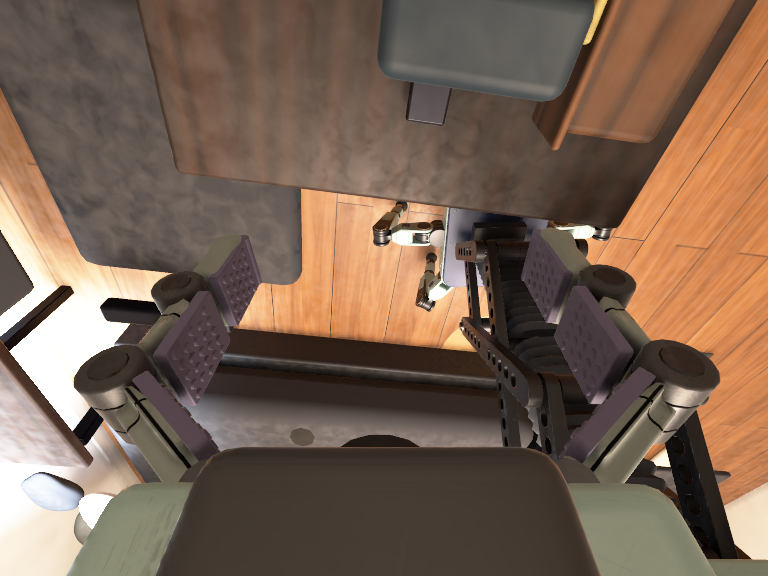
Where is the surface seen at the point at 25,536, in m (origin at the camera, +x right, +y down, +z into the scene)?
(-1.937, 1.343, 1.901)

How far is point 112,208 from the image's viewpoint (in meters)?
0.759

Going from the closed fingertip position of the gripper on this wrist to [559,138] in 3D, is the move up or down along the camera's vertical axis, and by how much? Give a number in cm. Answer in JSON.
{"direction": "up", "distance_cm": 12.1}

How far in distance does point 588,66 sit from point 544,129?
0.076m

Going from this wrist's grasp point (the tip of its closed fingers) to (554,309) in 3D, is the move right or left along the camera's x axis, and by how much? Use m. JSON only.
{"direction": "right", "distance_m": 0.055}

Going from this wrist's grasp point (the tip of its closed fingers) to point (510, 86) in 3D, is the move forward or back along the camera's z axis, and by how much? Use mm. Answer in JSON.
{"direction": "forward", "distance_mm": 93}

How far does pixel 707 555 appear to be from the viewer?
0.440m

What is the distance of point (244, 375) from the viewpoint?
1.595 meters

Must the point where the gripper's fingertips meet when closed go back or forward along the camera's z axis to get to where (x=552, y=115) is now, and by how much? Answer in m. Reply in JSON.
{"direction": "forward", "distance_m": 0.200}

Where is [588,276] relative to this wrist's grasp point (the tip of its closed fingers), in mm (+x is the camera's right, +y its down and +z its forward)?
(59, 10, -34)

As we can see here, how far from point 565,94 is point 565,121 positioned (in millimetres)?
29

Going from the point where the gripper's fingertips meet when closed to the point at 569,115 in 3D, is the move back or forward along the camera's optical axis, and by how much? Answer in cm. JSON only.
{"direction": "forward", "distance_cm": 16.5}

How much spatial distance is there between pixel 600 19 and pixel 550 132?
8.7 centimetres

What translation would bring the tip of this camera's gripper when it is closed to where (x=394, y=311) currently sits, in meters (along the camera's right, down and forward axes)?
(0.049, 0.127, 1.562)

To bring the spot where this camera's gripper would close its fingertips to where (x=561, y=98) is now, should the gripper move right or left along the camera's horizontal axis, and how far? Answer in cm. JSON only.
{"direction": "right", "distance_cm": 16.1}

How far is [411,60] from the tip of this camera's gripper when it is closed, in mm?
157

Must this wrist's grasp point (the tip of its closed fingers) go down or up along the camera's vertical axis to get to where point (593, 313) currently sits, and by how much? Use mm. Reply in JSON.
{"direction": "down", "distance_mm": 20}

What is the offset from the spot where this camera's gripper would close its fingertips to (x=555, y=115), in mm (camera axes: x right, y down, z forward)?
(159, -149, 191)

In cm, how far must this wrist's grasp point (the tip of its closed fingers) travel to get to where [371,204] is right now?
125.9

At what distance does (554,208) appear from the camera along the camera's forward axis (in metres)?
0.548
